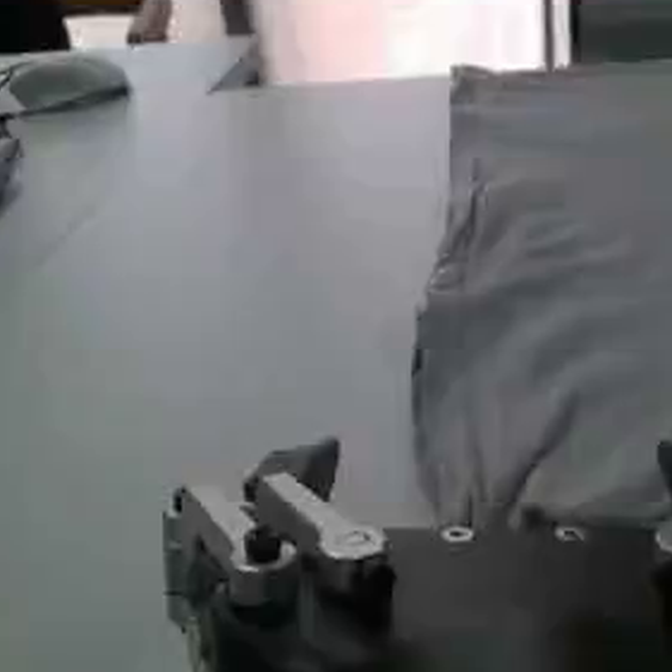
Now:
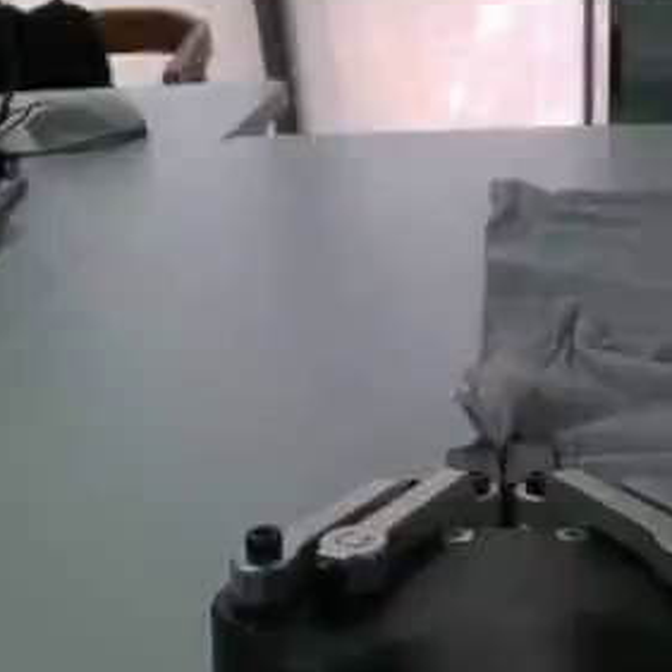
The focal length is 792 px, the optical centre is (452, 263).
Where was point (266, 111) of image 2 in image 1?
[243, 65]
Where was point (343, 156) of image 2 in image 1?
[324, 104]
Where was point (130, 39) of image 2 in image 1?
[87, 1]
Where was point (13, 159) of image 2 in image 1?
[2, 120]
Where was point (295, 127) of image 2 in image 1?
[261, 80]
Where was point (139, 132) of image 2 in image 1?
[122, 90]
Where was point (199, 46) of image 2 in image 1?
[160, 6]
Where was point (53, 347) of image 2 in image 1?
[79, 286]
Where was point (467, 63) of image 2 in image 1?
[427, 14]
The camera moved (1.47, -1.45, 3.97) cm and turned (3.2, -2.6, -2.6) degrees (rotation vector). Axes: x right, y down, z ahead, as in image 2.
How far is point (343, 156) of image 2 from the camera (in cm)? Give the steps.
Match in image 1: (324, 104)
Lens distortion: small
Without the rotation = (324, 104) rotated by (-3.2, 2.6, 2.6) degrees = (368, 146)
Disparity in x = 368 − 343 = 25 px
Pixels from centre = 368 − 452 = -84 px
Depth = (focal length × move right − pixels from centre × move ahead) ÷ disparity = (792 × 1.47 − (-84) × 3.97) ÷ 25 = (1164.24 − (-333.48)) ÷ 25 = 1497.72 ÷ 25 = 59.9 cm
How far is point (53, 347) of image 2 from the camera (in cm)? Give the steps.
Match in image 1: (79, 286)
Lens distortion: small
Without the rotation = (79, 286) rotated by (-3.2, 2.6, 2.6) degrees = (119, 314)
Disparity in x = 119 − 53 = 66 px
Pixels from centre = 119 − 452 = -333 px
Depth = (focal length × move right − pixels from centre × move ahead) ÷ disparity = (792 × 1.47 − (-333) × 3.97) ÷ 66 = (1164.24 − (-1322.01)) ÷ 66 = 2486.25 ÷ 66 = 37.7 cm
